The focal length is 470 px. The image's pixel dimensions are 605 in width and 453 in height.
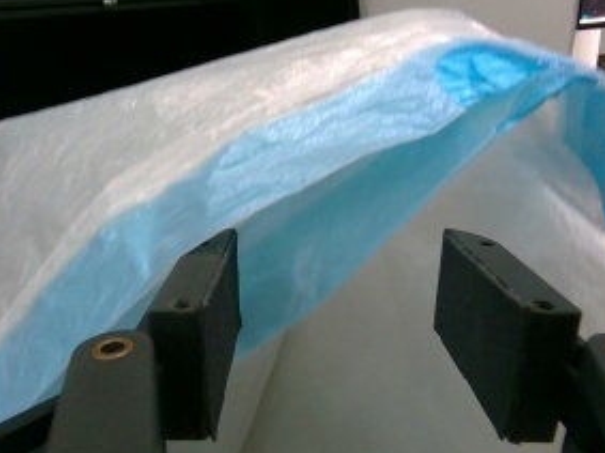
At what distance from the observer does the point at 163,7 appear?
4.060 ft

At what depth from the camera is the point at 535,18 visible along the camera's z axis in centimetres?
149.8

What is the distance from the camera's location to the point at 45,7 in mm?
1030

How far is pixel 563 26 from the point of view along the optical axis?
1470 millimetres

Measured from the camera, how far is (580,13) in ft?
4.838

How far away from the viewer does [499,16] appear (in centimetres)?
154.5

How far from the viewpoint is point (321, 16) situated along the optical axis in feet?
5.141

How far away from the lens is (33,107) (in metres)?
1.081
